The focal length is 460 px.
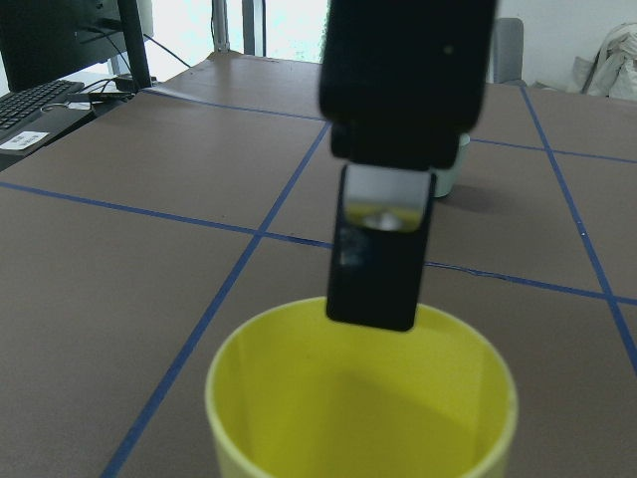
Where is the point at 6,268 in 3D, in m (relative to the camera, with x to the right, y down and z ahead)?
(-0.328, 0.029, 0.483)

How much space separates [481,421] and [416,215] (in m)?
0.054

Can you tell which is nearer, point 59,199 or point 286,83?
point 59,199

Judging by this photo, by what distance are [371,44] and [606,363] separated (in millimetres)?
436

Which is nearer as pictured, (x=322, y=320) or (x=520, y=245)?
(x=322, y=320)

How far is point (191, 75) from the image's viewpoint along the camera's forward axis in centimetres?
105.1

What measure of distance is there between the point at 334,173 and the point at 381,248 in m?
0.576

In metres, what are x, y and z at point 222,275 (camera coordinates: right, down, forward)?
(-0.103, 0.037, 0.494)

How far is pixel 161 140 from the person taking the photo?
0.760 metres

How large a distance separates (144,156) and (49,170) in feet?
0.432

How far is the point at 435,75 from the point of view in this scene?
106mm

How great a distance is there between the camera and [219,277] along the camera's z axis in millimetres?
492

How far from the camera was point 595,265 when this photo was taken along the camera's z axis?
0.548m

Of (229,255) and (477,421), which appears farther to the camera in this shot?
(229,255)

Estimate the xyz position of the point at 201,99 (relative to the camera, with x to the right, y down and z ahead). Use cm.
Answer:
(-23.5, -28.5, 92.9)

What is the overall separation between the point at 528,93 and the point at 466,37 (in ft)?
3.706

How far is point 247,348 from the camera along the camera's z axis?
0.383 ft

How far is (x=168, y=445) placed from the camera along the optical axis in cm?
33.5

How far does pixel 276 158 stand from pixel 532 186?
39.7cm

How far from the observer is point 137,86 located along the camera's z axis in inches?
39.88

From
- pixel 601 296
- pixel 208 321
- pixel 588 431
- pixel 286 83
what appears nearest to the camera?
pixel 588 431

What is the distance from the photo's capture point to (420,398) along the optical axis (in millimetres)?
128

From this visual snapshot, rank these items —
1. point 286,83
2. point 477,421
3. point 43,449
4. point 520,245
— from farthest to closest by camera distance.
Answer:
1. point 286,83
2. point 520,245
3. point 43,449
4. point 477,421
